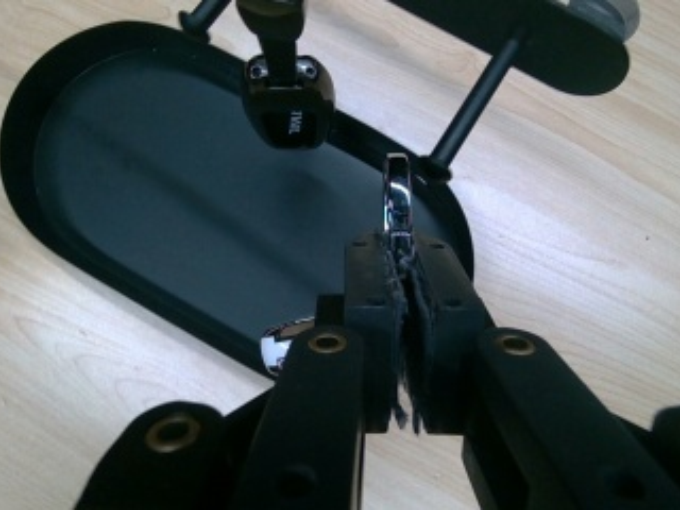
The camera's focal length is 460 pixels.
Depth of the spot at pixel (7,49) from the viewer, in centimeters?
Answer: Approx. 31.5 cm
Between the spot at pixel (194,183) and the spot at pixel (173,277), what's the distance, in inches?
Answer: Approx. 2.4 in
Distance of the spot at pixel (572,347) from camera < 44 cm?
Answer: Yes
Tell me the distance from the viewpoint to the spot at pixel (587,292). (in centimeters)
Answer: Approx. 28.5 cm
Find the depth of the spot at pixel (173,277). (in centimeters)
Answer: Approx. 29.2 cm
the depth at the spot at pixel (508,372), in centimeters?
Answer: Approx. 6.6 cm
